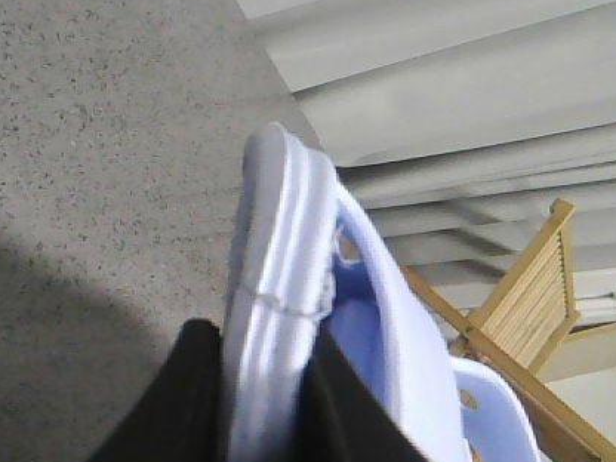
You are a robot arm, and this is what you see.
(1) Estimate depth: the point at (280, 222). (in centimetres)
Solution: approx. 10.6 centimetres
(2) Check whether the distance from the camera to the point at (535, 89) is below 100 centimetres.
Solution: yes
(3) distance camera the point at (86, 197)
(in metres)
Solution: approx. 0.391 metres
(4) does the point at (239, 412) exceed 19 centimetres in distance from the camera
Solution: no
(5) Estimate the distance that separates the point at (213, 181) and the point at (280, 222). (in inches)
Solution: approx. 18.2 inches
